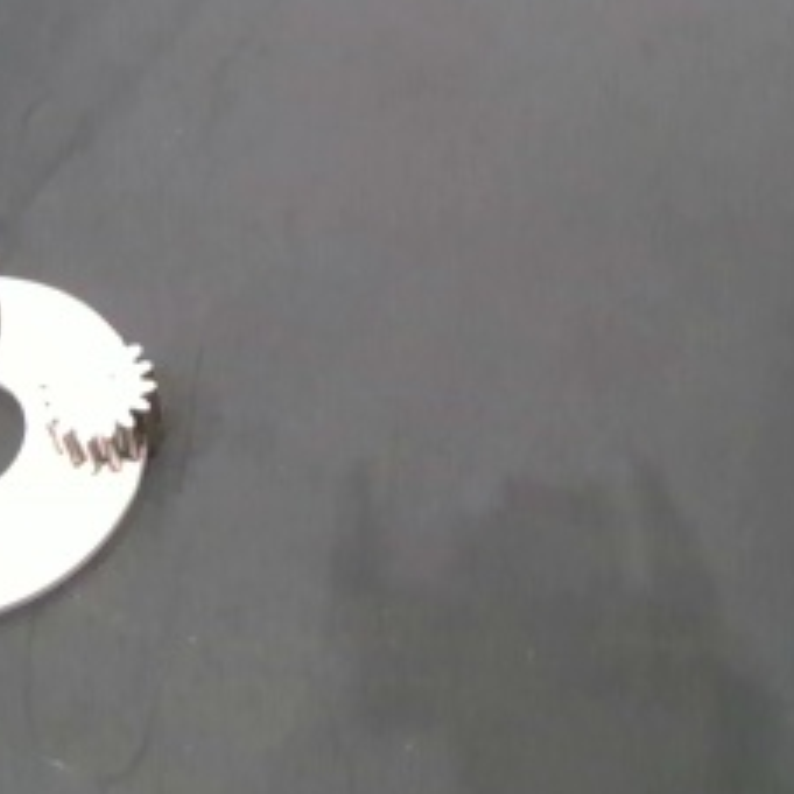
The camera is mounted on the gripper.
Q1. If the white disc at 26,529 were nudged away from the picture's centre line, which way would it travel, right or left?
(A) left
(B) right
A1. (A)

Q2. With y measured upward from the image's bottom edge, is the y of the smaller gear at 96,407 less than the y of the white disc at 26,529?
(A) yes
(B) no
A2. (B)

